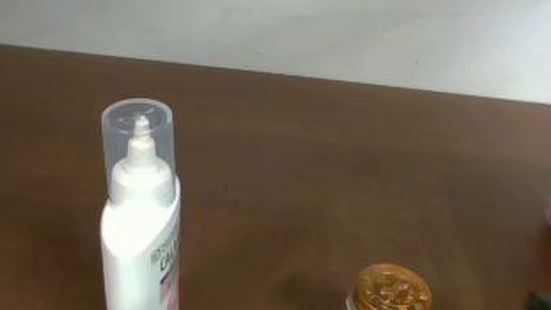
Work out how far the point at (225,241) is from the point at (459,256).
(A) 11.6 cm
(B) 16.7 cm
(B)
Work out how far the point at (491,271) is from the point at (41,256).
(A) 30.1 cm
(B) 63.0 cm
(A)
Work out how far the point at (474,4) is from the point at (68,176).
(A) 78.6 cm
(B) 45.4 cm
(B)
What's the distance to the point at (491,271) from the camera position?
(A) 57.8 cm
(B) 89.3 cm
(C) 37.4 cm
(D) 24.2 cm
(C)
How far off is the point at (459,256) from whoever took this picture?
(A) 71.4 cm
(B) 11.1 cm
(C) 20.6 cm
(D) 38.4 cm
(D)
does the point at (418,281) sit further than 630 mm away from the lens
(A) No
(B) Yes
(A)
